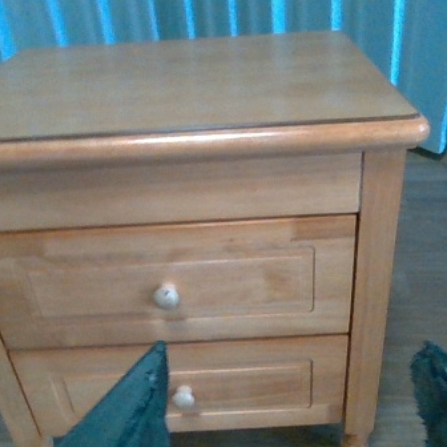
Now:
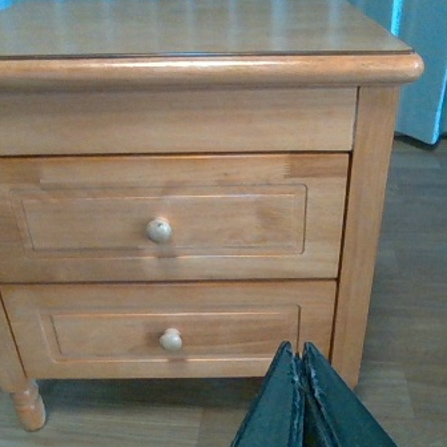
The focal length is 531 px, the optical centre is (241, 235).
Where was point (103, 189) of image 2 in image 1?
[108, 259]
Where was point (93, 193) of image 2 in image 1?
[99, 263]
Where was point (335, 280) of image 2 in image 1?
[347, 334]
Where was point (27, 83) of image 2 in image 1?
[26, 164]
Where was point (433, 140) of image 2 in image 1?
[440, 149]
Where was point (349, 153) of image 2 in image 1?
[356, 215]
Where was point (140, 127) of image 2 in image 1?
[143, 199]
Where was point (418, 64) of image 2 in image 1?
[423, 127]
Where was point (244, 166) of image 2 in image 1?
[249, 232]
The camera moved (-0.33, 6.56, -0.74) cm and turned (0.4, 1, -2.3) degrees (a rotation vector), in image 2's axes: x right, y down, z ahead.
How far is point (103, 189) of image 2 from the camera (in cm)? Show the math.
Match in image 1: (108, 259)
Lens distortion: small
Corrected for the turn = (108, 259) rotated by (-0.4, -1, 2.3) degrees = (97, 257)
Parallax in y = 257 - 189 = 68 px
Pixels from centre = 257 - 235 = 22 px
Depth = (focal length * move down - pixels from centre * move ahead) / parallax = (531 * 6.56 - 22 * (-0.74)) / 68 = (3483.36 - (-16.28)) / 68 = 3499.64 / 68 = 51.5 cm
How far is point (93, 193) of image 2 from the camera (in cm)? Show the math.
Match in image 1: (99, 263)
Lens distortion: small
Corrected for the turn = (99, 263) rotated by (-0.4, -1, 2.3) degrees = (88, 261)
Parallax in y = 261 - 193 = 68 px
Pixels from centre = 261 - 235 = 26 px
Depth = (focal length * move down - pixels from centre * move ahead) / parallax = (531 * 6.56 - 26 * (-0.74)) / 68 = (3483.36 - (-19.24)) / 68 = 3502.6 / 68 = 51.5 cm
